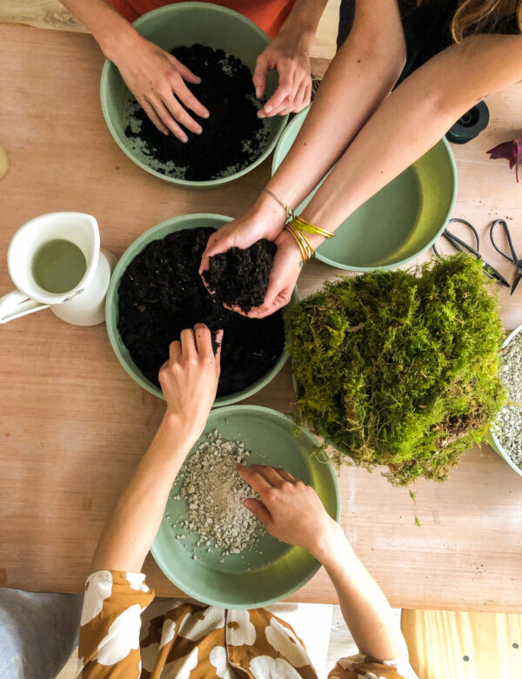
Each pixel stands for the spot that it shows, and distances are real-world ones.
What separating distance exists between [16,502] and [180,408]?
1.16ft

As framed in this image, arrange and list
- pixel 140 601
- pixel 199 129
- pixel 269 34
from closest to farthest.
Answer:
pixel 140 601, pixel 199 129, pixel 269 34

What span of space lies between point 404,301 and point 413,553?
0.51 metres

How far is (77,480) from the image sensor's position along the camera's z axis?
0.85 meters

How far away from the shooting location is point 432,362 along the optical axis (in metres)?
0.65

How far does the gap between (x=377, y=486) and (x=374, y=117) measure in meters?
0.67

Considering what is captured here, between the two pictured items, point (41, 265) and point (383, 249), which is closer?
point (41, 265)

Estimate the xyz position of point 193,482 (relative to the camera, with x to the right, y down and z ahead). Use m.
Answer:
(-0.13, 0.27, 0.88)

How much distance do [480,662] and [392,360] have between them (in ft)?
3.06

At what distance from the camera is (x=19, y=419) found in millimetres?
854

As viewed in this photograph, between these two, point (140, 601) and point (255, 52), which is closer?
point (140, 601)

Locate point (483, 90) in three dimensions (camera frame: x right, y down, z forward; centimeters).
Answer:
(36, -40, 75)

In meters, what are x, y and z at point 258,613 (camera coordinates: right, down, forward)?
(0.00, 0.60, 1.01)

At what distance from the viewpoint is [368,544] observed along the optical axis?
2.86ft

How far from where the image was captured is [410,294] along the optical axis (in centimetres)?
67

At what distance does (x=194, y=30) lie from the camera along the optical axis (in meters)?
0.95

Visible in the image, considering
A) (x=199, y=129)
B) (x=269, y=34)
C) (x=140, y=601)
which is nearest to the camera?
(x=140, y=601)

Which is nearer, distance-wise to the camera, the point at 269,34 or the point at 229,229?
the point at 229,229

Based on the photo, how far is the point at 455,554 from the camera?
89 centimetres

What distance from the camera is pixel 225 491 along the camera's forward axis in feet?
2.89

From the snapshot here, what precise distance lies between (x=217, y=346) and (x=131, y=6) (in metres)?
0.87

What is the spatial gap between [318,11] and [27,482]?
42.4 inches

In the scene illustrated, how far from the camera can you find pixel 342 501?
88 cm
